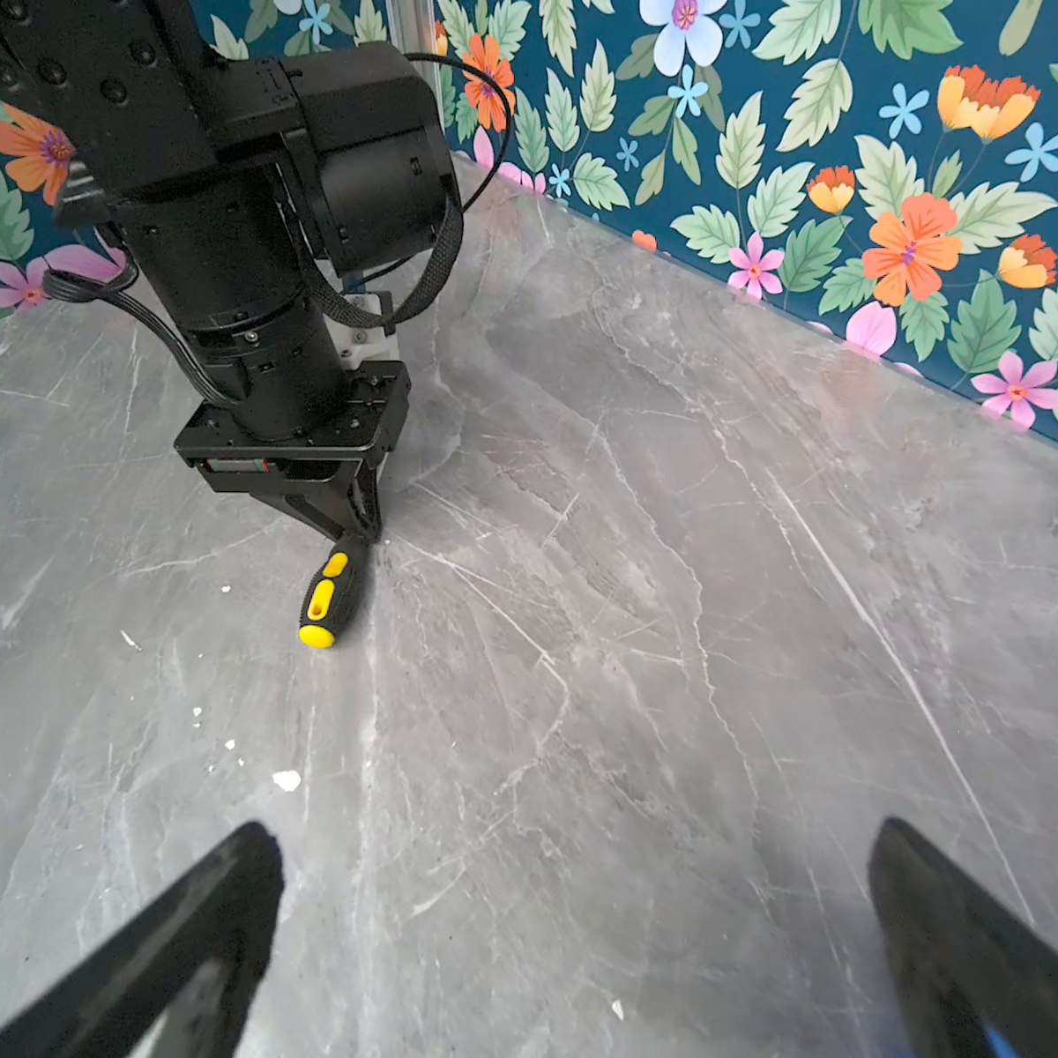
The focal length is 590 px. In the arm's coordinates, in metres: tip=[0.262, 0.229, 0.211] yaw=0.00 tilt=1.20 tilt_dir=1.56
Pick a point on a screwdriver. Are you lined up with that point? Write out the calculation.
Screwdriver: at (325, 598)
Where the gripper would land if lowered straight down: (547, 989)
Gap right in the picture ≈ -0.122 m
Gap up in the picture ≈ 0.156 m
Picture right, in the arm's axes = (cos(yaw), sin(yaw)) = (cos(0.00), sin(0.00)) = (1.000, 0.000)
Picture up, in the arm's axes = (-sin(yaw), cos(yaw)) = (0.000, 1.000)
Move = gap right × picture right + gap up × picture up = -0.122 × (1.000, 0.000) + 0.156 × (0.000, 1.000) = (-0.122, 0.156) m
Target = tip + move = (0.262, 0.229) + (-0.122, 0.156) = (0.140, 0.385) m
Length of the move = √((-0.122)² + 0.156²) = 0.198 m
Lined up (within 0.02 m)? 0.198 ≥ 0.02, so no
